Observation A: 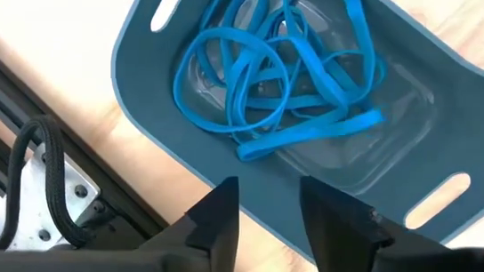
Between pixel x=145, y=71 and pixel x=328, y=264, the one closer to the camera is pixel x=328, y=264.
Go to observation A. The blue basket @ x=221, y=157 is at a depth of 147 millimeters.
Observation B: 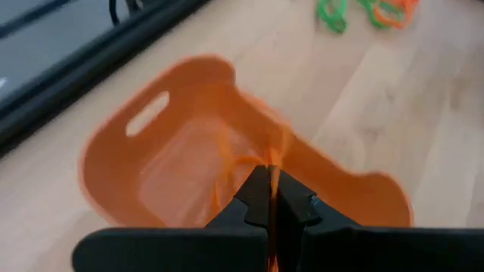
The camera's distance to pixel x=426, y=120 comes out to 233 millimeters.
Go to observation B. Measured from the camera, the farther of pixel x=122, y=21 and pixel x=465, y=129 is pixel x=465, y=129.
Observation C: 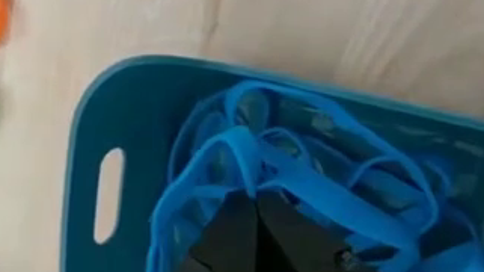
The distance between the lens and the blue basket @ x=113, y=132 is 148 millimeters.
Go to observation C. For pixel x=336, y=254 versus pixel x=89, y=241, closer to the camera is pixel x=336, y=254.
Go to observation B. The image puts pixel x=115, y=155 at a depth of 128 millimeters.
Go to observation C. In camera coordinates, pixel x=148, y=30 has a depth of 188 millimeters.
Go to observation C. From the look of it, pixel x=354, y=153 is 162 millimeters from the camera.
